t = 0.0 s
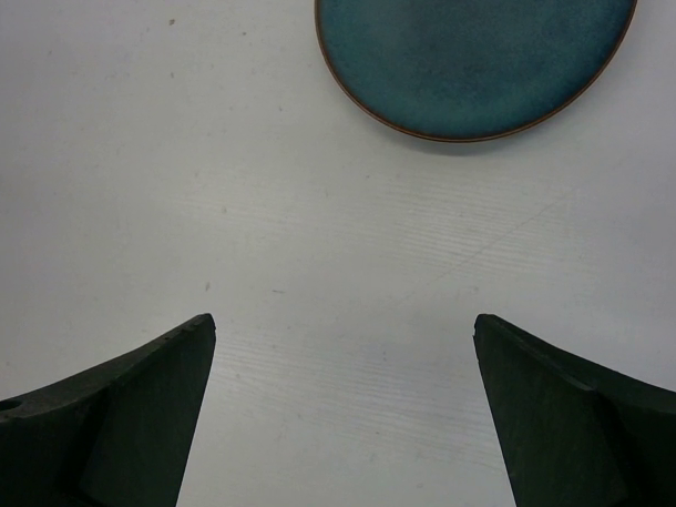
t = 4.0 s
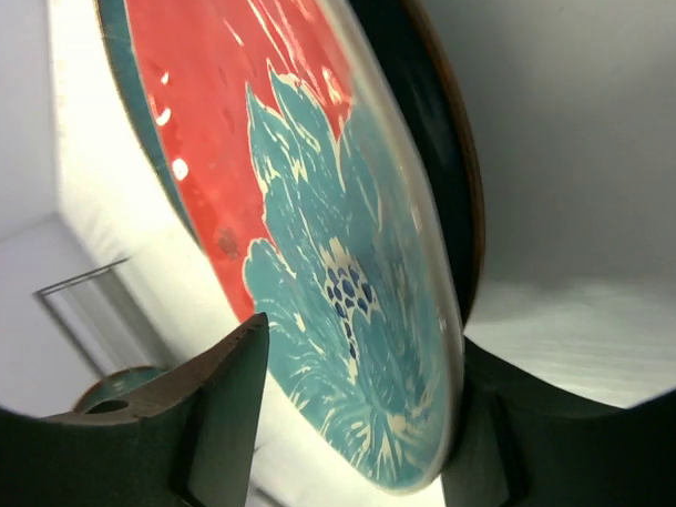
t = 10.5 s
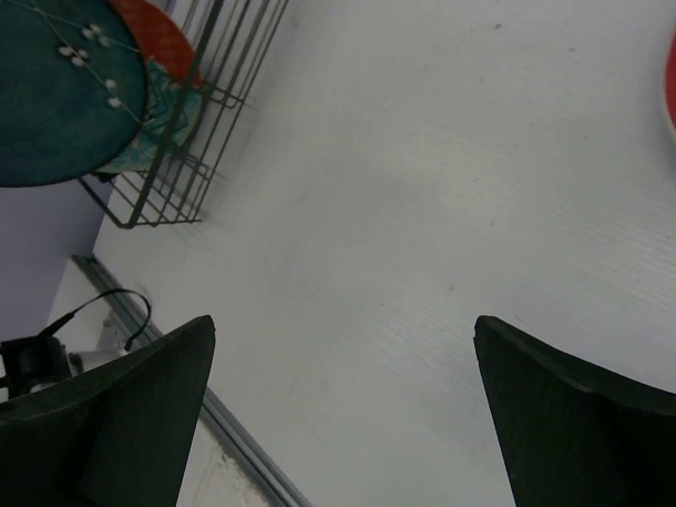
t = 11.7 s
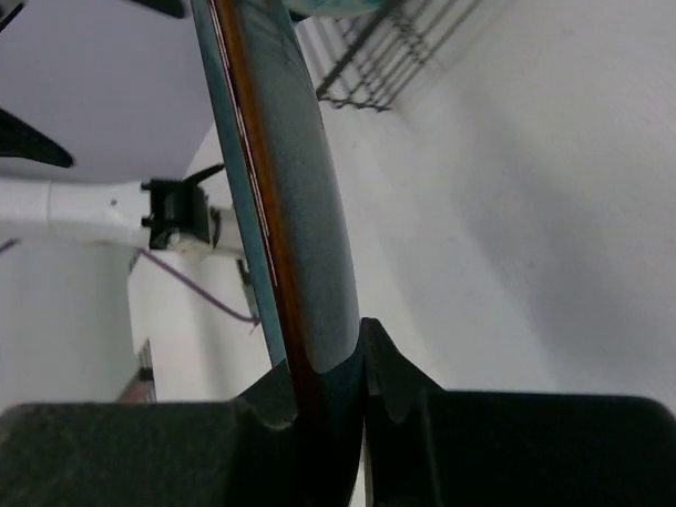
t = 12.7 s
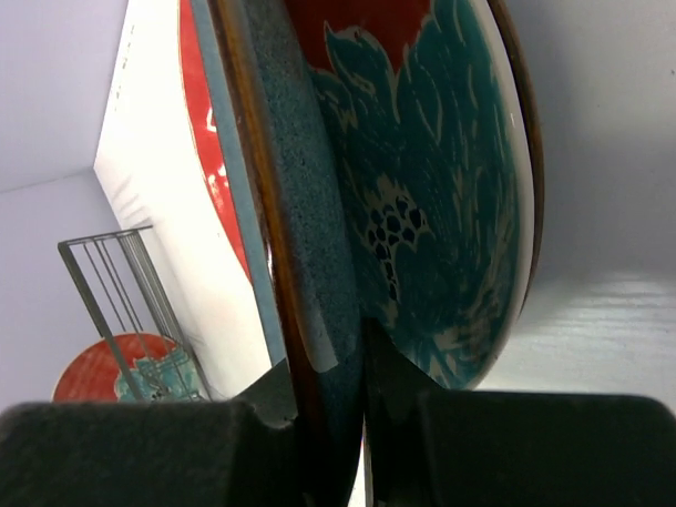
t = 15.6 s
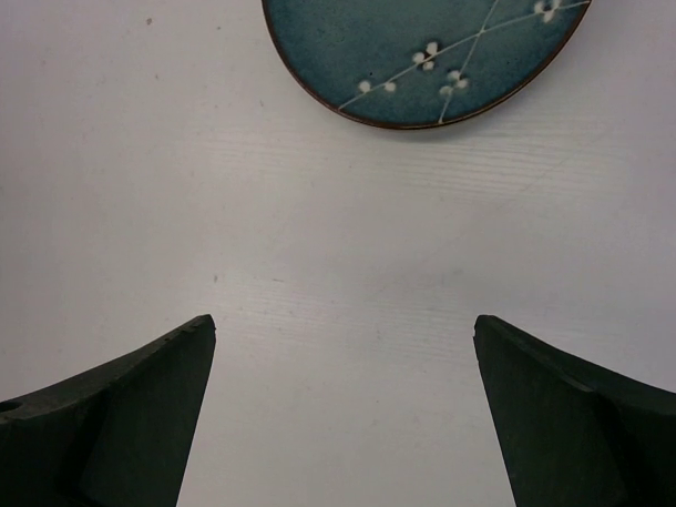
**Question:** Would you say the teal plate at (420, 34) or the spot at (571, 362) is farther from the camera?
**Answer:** the teal plate at (420, 34)

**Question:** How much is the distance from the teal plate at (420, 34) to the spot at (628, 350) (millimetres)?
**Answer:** 260 mm

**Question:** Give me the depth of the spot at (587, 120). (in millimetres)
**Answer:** 287 mm

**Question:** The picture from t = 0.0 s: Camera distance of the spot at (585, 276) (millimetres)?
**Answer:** 295 mm

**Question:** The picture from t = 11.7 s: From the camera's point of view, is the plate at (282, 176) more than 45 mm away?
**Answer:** yes

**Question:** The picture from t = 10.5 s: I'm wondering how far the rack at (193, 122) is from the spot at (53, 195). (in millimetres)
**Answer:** 340 mm

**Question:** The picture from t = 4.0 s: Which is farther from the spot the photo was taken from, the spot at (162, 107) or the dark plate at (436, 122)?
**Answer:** the spot at (162, 107)

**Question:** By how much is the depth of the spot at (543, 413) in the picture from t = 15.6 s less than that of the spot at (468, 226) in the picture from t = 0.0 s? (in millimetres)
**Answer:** 219 mm

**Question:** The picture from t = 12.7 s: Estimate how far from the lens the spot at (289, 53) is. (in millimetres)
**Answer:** 95 mm

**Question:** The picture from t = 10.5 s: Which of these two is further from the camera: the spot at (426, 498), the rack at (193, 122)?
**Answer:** the rack at (193, 122)

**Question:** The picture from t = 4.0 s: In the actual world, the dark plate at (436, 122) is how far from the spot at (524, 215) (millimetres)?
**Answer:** 53 mm

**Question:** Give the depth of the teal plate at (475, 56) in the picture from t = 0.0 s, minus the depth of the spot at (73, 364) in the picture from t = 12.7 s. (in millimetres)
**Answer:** -335 mm

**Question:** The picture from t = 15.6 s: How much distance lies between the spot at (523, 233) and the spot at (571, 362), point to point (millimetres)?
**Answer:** 230 mm

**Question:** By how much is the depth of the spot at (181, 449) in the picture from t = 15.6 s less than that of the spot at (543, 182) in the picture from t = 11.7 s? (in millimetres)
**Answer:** 209 mm

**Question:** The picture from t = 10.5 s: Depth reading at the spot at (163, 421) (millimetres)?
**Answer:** 108 mm

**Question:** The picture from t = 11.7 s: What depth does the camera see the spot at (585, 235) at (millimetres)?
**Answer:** 301 mm

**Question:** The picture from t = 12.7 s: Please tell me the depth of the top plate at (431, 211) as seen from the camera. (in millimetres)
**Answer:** 146 mm

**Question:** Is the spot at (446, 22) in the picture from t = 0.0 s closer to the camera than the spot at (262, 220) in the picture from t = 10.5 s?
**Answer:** yes

